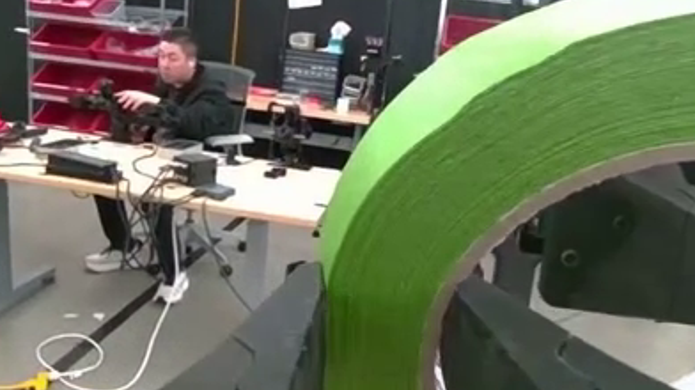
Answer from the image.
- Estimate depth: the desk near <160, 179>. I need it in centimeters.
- about 208.8 cm
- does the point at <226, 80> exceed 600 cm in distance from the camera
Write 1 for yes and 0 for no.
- 0
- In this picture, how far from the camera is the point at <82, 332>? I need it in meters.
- about 2.541 m
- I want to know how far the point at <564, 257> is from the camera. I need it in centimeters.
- about 17.1 cm
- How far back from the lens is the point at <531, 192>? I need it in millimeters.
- about 88 mm
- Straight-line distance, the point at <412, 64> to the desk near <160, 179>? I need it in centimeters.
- about 310.2 cm
